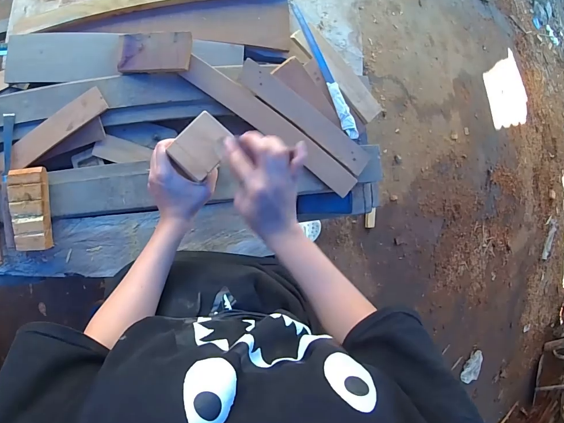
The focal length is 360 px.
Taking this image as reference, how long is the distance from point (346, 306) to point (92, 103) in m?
0.547

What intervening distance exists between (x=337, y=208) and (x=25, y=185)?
2.062ft

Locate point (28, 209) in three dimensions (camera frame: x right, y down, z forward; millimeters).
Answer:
(-435, -4, 499)

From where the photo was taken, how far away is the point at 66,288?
115.3 cm

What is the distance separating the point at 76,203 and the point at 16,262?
0.185 m

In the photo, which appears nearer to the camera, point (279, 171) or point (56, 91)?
point (279, 171)

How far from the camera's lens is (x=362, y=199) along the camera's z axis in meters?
0.831

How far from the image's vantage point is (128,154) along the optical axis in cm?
62.6

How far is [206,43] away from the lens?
0.659 m

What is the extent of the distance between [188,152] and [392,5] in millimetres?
1764

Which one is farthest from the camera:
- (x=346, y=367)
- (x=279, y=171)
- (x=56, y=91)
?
(x=56, y=91)

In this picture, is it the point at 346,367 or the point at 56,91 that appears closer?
the point at 346,367

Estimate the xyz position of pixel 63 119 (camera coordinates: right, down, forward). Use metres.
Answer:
(-0.394, -0.176, 0.545)

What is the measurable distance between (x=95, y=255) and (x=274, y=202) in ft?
1.270

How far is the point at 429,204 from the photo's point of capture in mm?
1690

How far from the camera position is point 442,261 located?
69.65 inches

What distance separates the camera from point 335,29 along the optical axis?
0.790 m

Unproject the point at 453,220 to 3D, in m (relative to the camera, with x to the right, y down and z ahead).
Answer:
(0.956, 0.045, 1.781)

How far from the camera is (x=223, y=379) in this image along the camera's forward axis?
0.222 m

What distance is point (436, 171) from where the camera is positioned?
1723 millimetres

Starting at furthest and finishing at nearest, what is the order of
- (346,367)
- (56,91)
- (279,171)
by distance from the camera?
(56,91)
(279,171)
(346,367)

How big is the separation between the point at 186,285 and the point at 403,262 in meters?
1.419
